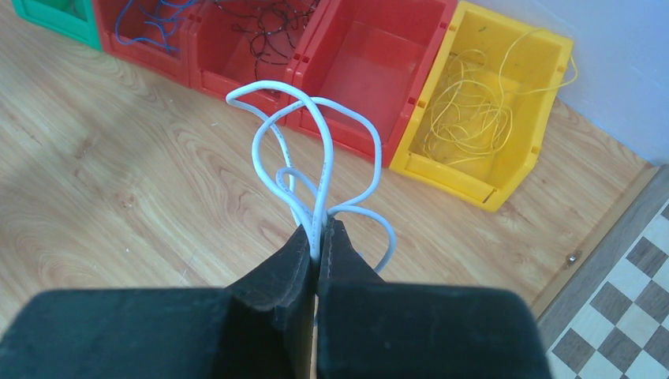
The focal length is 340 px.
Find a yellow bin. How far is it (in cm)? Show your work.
Position in the image: (491, 41)
Endpoints: (450, 193), (521, 23)
Size in the image = sqrt((521 - 450)**2 + (193 - 23)**2) = 184 px
Actual size ~ 18.3 cm
Distance = focal length * actual size / size in the image = 340 * 18.3 / 184 = 33.8 cm
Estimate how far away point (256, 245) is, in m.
0.38
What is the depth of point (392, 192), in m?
0.39
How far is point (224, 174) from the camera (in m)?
0.40
